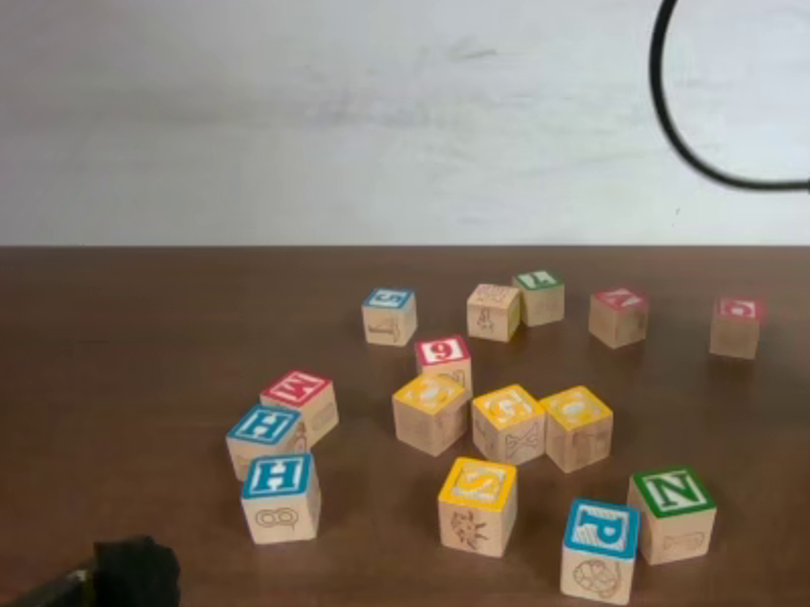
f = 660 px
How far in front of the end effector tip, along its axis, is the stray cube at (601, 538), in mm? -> Still 141 millimeters.
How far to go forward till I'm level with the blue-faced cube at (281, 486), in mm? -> Around 172 millimeters forward.
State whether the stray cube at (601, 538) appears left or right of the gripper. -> Looks like right.
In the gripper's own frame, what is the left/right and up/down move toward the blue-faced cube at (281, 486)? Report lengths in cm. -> It's 10.2 centimeters left and 12.6 centimeters down in the gripper's frame.
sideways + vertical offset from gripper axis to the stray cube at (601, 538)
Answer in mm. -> The sideways and vertical offset from the gripper's axis to the stray cube at (601, 538) is 43 millimeters right and 128 millimeters down.
